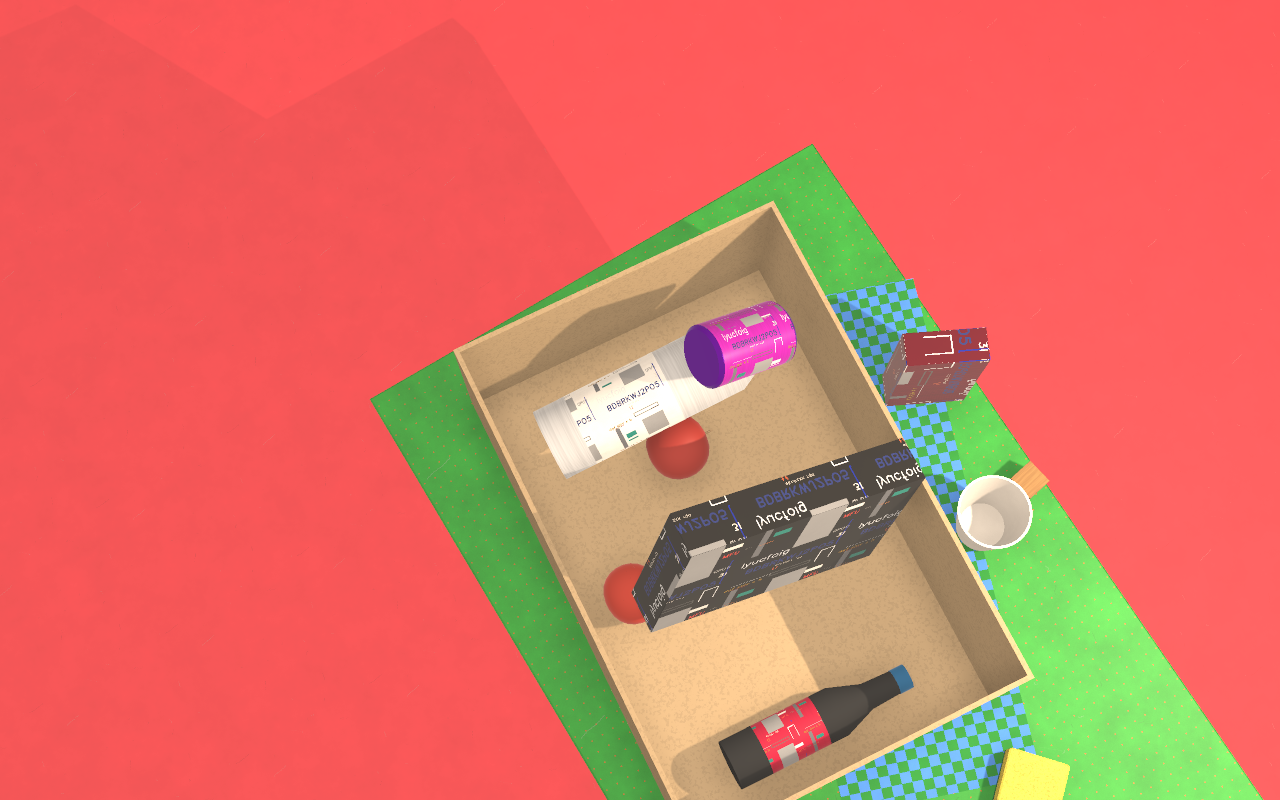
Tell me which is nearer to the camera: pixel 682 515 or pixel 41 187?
pixel 682 515

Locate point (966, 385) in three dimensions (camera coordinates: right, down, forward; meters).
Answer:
(0.389, -0.017, 2.106)

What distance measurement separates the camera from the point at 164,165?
295.3 cm

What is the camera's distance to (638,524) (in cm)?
213.2

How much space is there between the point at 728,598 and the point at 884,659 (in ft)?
0.780

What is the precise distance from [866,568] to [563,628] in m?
0.369

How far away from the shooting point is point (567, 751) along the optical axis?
2.703 meters

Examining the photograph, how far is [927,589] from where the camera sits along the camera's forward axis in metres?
2.111

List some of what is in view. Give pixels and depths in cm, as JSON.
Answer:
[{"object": "cup", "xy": [993, 513], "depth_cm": 213.4}, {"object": "block", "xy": [1030, 479], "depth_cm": 211.6}]

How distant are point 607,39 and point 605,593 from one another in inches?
49.97

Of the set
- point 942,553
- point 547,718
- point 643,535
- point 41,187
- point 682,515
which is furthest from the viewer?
point 41,187

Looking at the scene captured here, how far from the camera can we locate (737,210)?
7.351ft

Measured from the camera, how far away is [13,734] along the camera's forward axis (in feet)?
8.892

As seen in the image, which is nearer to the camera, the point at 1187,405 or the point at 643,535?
the point at 643,535

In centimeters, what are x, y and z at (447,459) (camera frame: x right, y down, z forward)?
(-23.5, 7.3, 215.7)

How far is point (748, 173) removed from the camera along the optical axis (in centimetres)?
294.9

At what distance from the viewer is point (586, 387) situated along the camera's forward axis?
205.5 centimetres

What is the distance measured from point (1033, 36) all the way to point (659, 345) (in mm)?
1183
